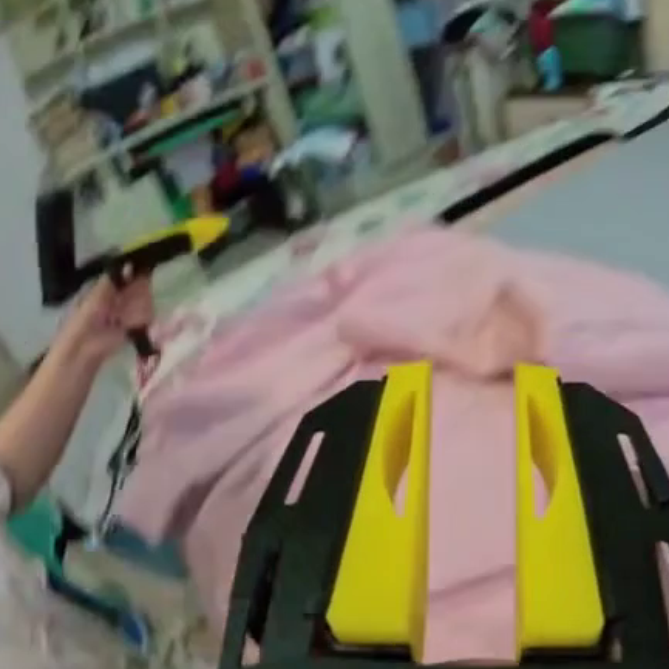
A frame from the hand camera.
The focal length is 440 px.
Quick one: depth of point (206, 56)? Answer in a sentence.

The camera is 3.45 m from point (206, 56).

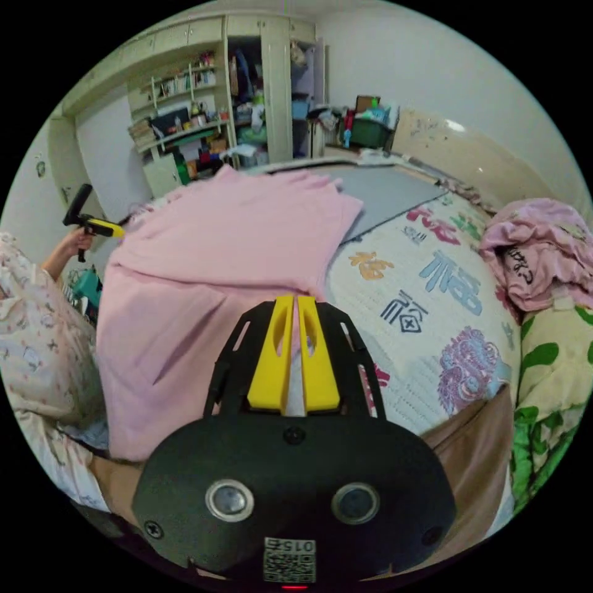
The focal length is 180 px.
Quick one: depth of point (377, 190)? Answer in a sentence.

The camera is 0.68 m from point (377, 190).

